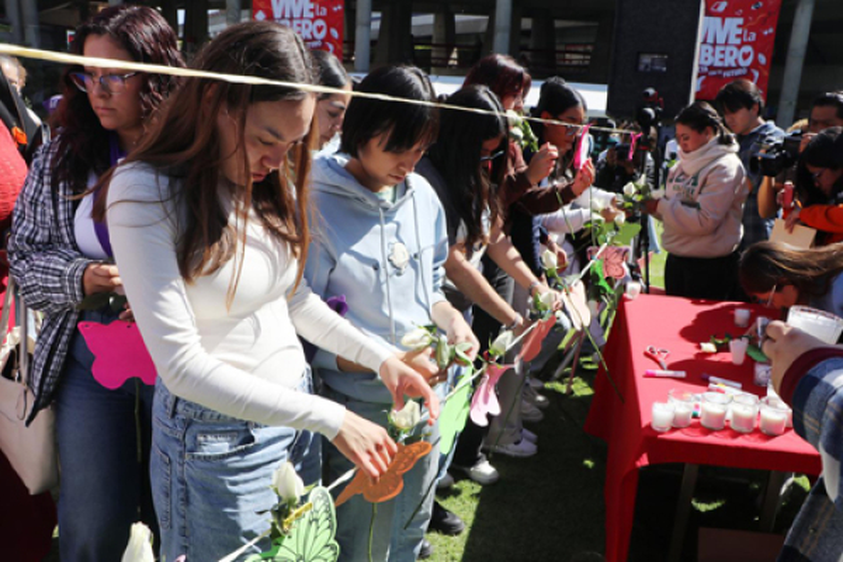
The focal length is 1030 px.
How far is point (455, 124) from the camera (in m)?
2.654
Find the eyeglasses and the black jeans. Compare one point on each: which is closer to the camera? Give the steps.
Eyeglasses: at (103, 80), depth ≈ 209.0 cm
Black jeans: at (484, 335), depth ≈ 315.9 cm
Compare the depths: 209.0 < 315.9
Answer: eyeglasses
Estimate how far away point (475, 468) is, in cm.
331.8
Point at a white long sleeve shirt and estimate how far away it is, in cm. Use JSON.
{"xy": [219, 333], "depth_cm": 182.3}
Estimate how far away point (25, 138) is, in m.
2.473
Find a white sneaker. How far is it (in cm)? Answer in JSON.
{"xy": [516, 448], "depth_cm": 352.4}
